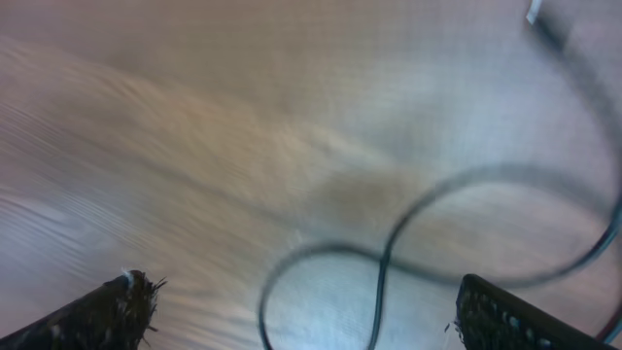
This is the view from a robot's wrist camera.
Looking at this photo, what's the depth of the spot at pixel (279, 49)?
[A] 24cm
[B] 42cm
Answer: [A] 24cm
Measure how far the spot at pixel (74, 157) and the spot at pixel (123, 259) are from each other.
[A] 12cm
[B] 5cm
[C] 3cm
[D] 25cm
Answer: [A] 12cm
I need to know if the spot at pixel (295, 17) is closer than 40cm to the camera.
[A] Yes
[B] No
Answer: [A] Yes
